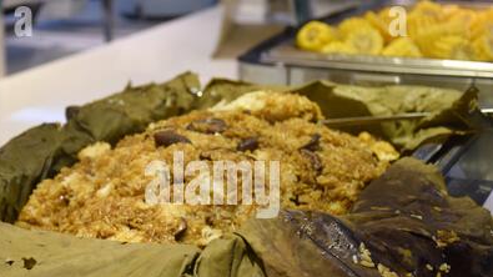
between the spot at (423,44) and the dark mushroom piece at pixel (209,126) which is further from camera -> spot at (423,44)
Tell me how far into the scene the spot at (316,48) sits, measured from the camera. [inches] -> 49.7
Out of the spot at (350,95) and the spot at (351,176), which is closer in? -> spot at (351,176)
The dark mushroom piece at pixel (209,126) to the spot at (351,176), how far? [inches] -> 5.0
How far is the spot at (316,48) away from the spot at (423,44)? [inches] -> 4.5
